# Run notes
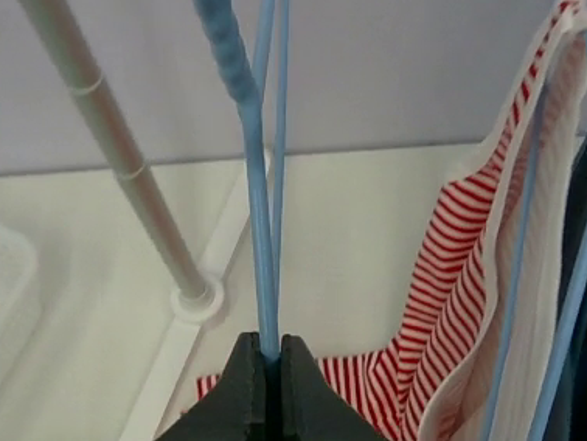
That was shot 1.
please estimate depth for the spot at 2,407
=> 0.583 metres
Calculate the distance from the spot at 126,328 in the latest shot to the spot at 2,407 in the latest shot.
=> 0.143 metres
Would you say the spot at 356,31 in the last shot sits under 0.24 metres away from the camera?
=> no
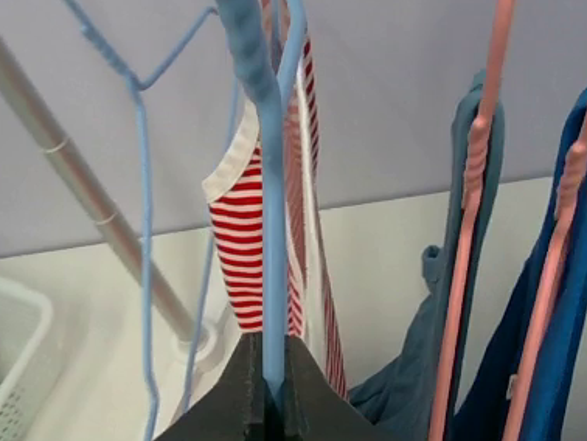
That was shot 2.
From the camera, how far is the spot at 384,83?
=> 0.622 metres
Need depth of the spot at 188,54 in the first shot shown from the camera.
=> 0.572 metres
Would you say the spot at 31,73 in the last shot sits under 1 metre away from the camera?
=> yes
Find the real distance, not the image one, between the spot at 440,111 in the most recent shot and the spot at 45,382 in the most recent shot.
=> 0.527 metres
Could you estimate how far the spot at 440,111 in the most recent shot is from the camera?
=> 0.651 metres
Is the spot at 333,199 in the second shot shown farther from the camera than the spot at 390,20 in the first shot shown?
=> yes
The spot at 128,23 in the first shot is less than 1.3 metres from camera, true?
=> yes
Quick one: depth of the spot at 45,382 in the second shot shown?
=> 0.670 metres
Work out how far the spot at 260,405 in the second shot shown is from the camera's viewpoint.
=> 0.095 metres
